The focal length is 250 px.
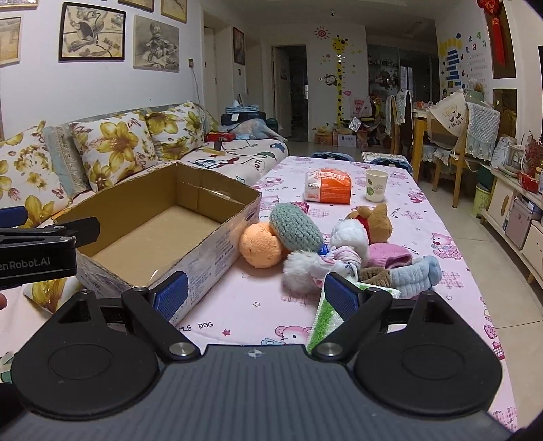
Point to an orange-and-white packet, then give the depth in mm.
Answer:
(328, 192), 437 mm

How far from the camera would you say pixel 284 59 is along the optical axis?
3.60 m

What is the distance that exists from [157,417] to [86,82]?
1.53m

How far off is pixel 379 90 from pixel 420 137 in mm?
2401

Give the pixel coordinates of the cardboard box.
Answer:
(163, 234)

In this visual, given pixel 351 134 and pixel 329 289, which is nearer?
pixel 329 289

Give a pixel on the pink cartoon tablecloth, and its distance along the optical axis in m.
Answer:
(435,219), 0.330 m

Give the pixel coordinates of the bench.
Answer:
(258, 305)

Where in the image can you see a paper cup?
(376,186)

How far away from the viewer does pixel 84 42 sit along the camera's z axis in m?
0.89

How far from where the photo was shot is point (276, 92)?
3.64 meters

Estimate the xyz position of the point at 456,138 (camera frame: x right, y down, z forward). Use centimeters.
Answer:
(142.6, -54.4, 132.7)

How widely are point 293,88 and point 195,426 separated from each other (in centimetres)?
464.2

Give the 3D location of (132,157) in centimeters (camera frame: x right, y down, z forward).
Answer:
(-59.5, -26.9, 108.3)

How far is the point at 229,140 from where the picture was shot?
5.997ft

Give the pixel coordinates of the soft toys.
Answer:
[326, 244]

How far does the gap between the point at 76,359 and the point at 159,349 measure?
2.3 cm

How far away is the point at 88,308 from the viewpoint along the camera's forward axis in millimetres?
67

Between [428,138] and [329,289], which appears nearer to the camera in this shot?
[329,289]

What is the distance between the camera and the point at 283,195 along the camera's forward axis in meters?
0.47

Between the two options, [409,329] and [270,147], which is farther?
[270,147]

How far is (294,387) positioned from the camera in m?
0.04

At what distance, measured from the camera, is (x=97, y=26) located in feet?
3.02
